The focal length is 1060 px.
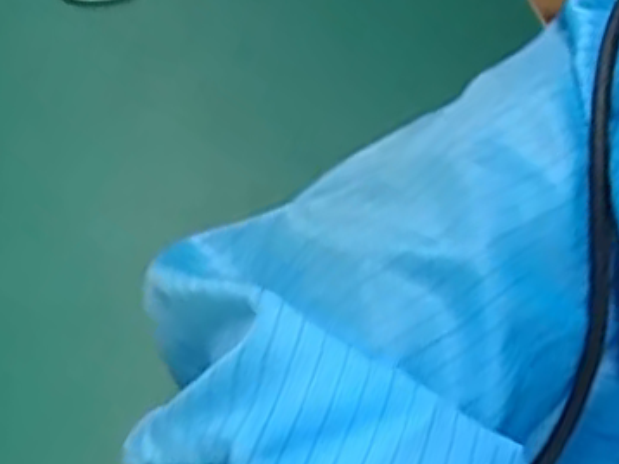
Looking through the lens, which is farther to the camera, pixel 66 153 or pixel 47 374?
pixel 66 153

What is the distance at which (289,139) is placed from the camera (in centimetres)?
46.0

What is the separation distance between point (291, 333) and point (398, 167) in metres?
0.072

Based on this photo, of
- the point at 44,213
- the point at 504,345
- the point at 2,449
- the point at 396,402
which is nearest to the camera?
the point at 396,402

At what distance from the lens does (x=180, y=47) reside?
46.9cm

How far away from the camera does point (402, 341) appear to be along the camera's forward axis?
0.248m

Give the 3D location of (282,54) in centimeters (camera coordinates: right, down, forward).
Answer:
(-1.2, -8.0, 47.9)

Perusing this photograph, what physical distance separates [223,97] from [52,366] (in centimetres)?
14.4

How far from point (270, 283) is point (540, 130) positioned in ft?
0.258

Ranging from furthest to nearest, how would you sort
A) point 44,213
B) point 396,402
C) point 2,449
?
point 44,213 > point 2,449 > point 396,402

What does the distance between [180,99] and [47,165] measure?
0.205 ft

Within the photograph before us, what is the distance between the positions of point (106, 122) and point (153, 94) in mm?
25

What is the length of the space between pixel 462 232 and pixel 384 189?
0.031 metres

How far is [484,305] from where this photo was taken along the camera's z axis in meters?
0.250

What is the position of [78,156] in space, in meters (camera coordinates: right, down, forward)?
(-0.092, -0.031, 0.435)

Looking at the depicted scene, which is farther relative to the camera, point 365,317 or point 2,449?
point 2,449

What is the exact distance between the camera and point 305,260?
26.8 centimetres

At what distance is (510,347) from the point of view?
25.1 cm

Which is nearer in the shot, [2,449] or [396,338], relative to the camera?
[396,338]

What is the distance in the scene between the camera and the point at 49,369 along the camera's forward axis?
0.377 metres

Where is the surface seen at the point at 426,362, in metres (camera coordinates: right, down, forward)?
(0.027, 0.030, 0.247)

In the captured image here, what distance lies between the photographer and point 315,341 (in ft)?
0.753

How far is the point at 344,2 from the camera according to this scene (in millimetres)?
494
